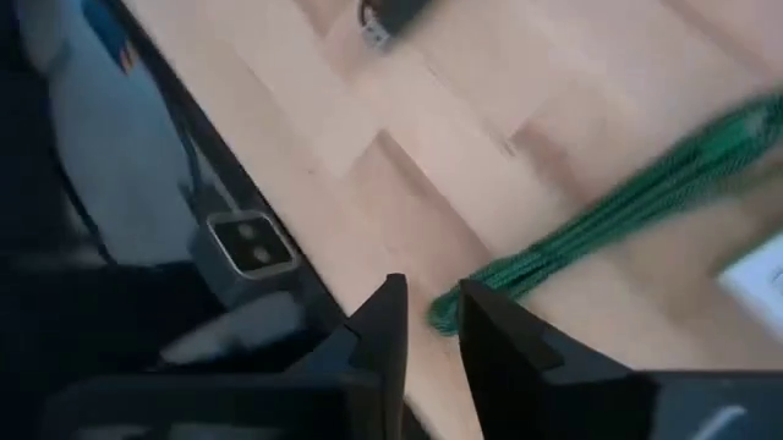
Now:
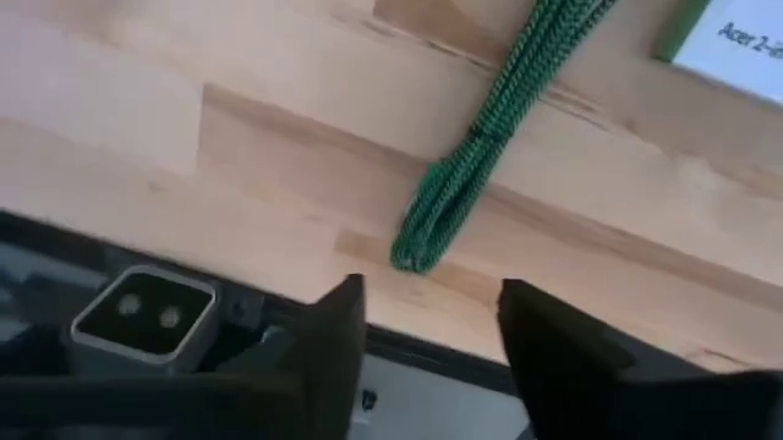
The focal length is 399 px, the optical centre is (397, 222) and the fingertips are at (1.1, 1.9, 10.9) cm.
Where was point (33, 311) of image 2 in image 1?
[195, 198]
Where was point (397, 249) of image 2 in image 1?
[435, 307]
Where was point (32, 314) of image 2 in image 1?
[193, 199]
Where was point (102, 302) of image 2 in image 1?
[236, 222]
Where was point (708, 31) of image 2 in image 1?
[762, 266]
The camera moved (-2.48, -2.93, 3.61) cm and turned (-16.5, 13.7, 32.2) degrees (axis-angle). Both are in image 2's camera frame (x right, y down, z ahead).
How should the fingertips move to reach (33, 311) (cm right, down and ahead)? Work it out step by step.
In image 1: (195, 198)
Lens distortion: small
Corrected for the turn = (195, 198) rotated by (16.5, -13.7, -32.2) degrees = (44, 236)
Disparity in y = 236 − 311 = -75 px
Pixels from centre = 236 − 222 = 14 px
Depth = (focal length × move down − pixels from centre × move ahead) / disparity = (399 × (-2.93) − 14 × 3.61) / (-75) = (-1169.07 − 50.54) / (-75) = -1219.61 / (-75) = 16.3 cm
Right of the camera ≈ -15.1 cm
Down from the camera ≈ 3.7 cm
From the fingertips = (right, down, depth) − fingertips = (-15.1, 3.7, 16.3) − (1.1, 1.9, 10.9) = (-16.2, 1.8, 5.4) cm
Between the fingers? no
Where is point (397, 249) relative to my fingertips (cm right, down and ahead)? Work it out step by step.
In image 1: (435, 307)
Lens distortion: small
Corrected for the turn = (435, 307) rotated by (16.5, -13.7, -32.2) degrees = (351, 190)
Disparity in y = 190 − 249 = -59 px
Pixels from centre = 190 − 222 = -32 px
Depth = (focal length × move down − pixels from centre × move ahead) / disparity = (399 × (-2.93) − (-32) × 3.61) / (-59) = (-1169.07 − (-115.52)) / (-59) = -1053.55 / (-59) = 17.9 cm
Right of the camera = (x − centre x) × depth / focal length = (397 − 397) × 17.9 / 399 = 0.0 cm
Down from the camera = (y − centre y) × depth / focal length = (249 − 222) × 17.9 / 399 = 1.2 cm
From the fingertips = (right, down, depth) − fingertips = (0.0, 1.2, 17.9) − (1.1, 1.9, 10.9) = (-1.1, -0.7, 7.0) cm
Between the fingers? no
